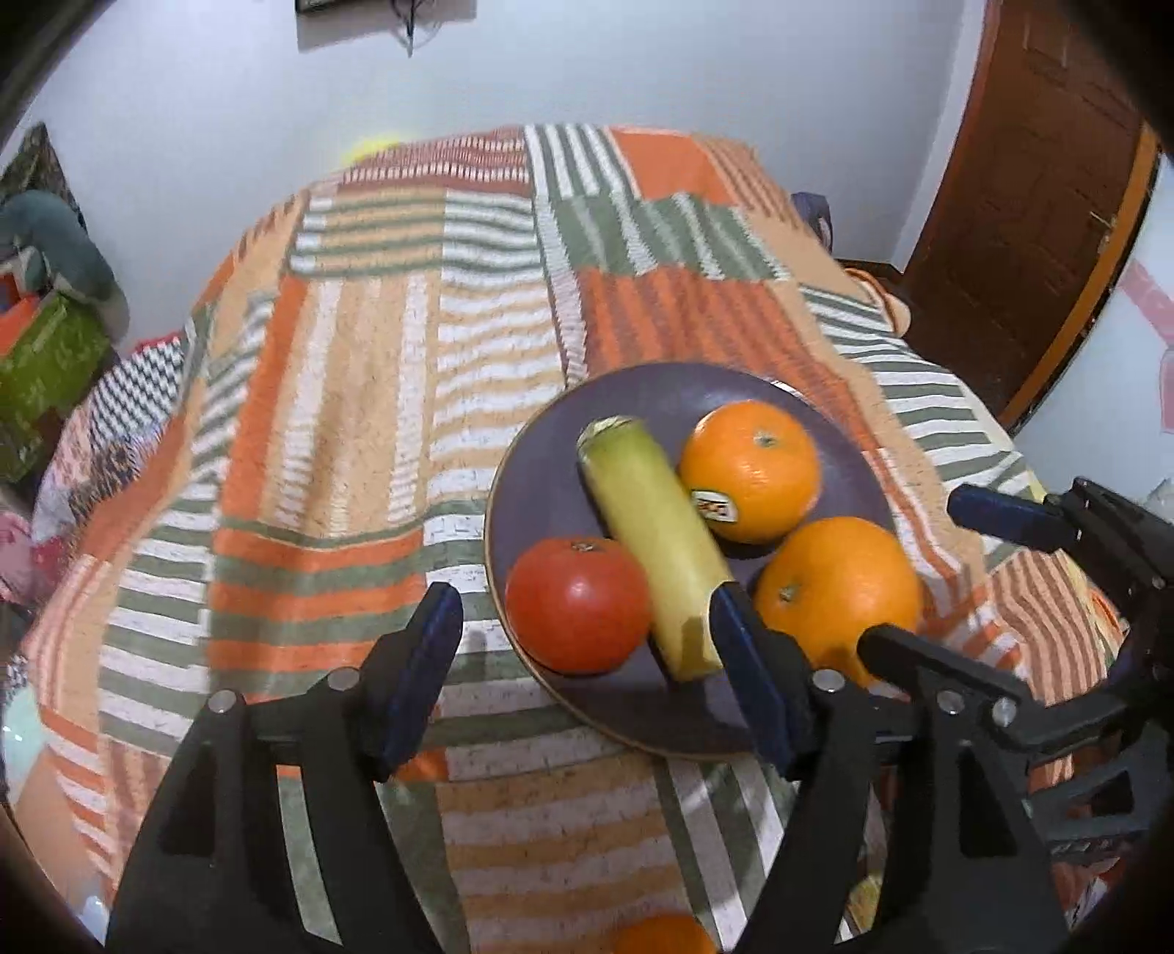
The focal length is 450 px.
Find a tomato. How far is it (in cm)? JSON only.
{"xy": [577, 594], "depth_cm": 13.6}
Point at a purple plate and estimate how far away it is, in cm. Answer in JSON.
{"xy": [540, 498], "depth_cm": 19.5}
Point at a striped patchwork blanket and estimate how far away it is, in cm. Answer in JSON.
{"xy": [373, 346], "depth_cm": 25.5}
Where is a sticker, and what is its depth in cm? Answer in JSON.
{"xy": [711, 505], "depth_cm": 17.4}
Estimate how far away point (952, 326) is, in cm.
142.8
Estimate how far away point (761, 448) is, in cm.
17.1
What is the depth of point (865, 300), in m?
0.376
